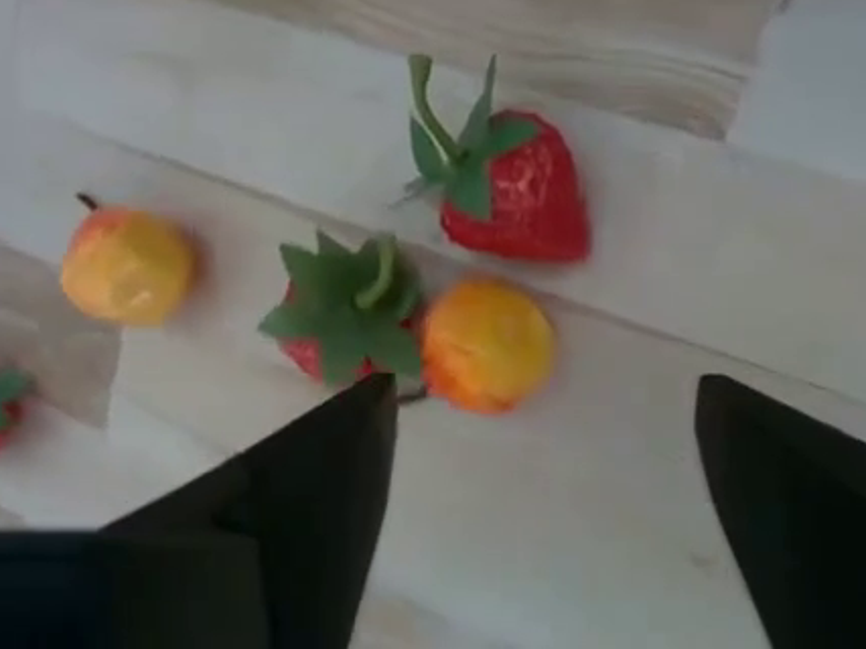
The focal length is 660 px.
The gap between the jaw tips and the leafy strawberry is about 5.6 cm.
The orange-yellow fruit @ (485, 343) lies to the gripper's left.
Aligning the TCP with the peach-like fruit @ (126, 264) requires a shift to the left.
